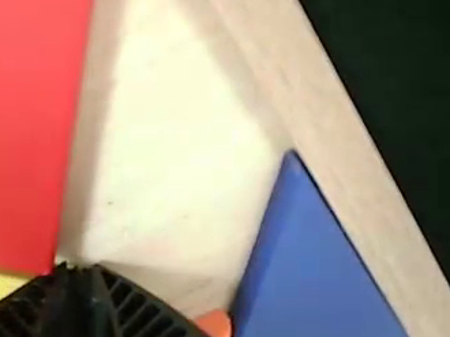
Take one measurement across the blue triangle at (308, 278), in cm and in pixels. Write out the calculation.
True size: about 3.0 cm
Opposite edges: (233, 325), (355, 250)
Apparent size = sqrt((355 - 233)^2 + (325 - 250)^2) = 143 px
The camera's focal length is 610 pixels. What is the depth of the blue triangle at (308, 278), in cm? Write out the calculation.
Distance from the camera = focal length * true size / apparent size = 610 * 3.0 / 143 = 12.8 cm
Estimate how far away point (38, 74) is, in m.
0.11
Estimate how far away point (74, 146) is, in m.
0.12
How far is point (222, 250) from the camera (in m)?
0.13
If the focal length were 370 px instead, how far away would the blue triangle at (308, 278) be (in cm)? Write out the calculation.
Distance from the camera = focal length * true size / apparent size = 370 * 3.0 / 143 = 7.8 cm
